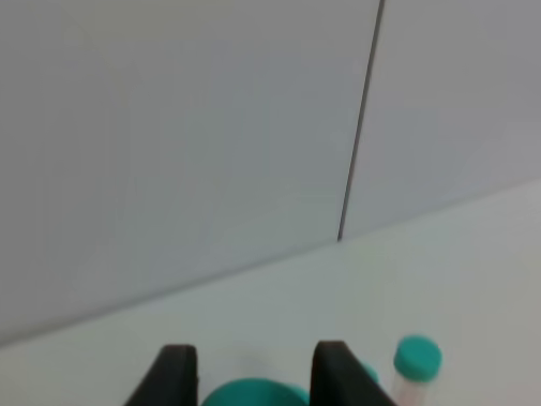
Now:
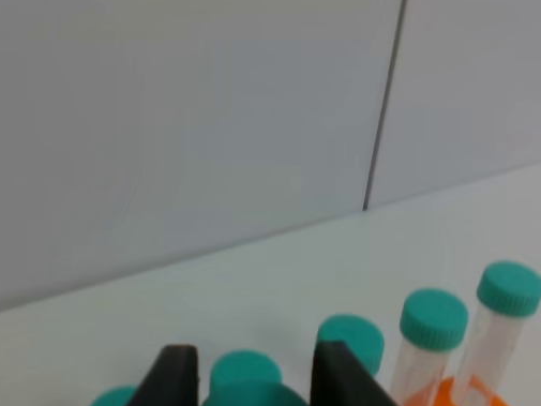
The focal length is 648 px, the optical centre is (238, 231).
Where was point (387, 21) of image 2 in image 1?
[354, 93]
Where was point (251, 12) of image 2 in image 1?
[235, 100]
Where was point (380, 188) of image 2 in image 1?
[355, 222]
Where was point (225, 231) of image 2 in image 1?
[218, 268]
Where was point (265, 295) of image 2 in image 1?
[251, 326]
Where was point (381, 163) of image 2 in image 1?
[355, 202]
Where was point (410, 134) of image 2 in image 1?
[380, 177]
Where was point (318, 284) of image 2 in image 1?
[297, 315]
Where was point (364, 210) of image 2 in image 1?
[339, 241]
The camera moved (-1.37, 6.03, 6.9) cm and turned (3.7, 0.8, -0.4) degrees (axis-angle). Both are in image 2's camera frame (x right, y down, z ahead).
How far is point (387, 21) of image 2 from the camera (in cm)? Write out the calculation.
In image 1: (354, 93)
Lens distortion: small
Corrected for the turn = (354, 93) rotated by (-3.7, -0.8, 0.4) degrees = (344, 137)
Shift in y = 137 - 21 = 116 px
Pixels from centre = 137 - 231 = -94 px
Depth = (focal length * move down - pixels from centre * move ahead) / shift = (648 * 6.03 - (-94) * 6.9) / 116 = (3907.44 - (-648.6)) / 116 = 4556.04 / 116 = 39.3 cm
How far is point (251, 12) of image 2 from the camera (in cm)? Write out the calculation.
In image 1: (235, 100)
Lens distortion: small
Corrected for the turn = (235, 100) rotated by (-3.7, -0.8, 0.4) degrees = (227, 143)
Shift in y = 143 - 12 = 131 px
Pixels from centre = 143 - 231 = -88 px
Depth = (focal length * move down - pixels from centre * move ahead) / shift = (648 * 6.03 - (-88) * 6.9) / 131 = (3907.44 - (-607.2)) / 131 = 4514.64 / 131 = 34.5 cm
